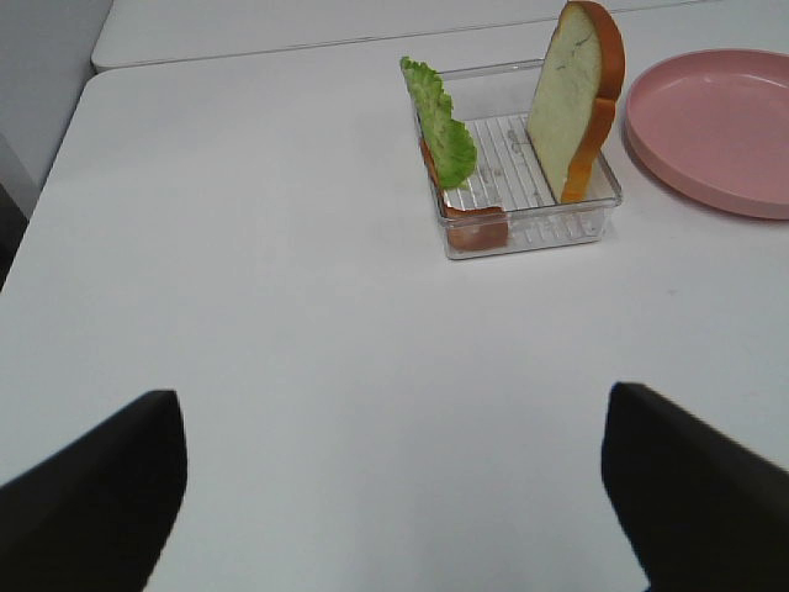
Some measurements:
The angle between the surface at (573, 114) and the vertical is 8°.
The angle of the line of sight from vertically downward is 38°.
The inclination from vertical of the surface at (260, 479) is 90°.
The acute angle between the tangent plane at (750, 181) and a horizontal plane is 1°.
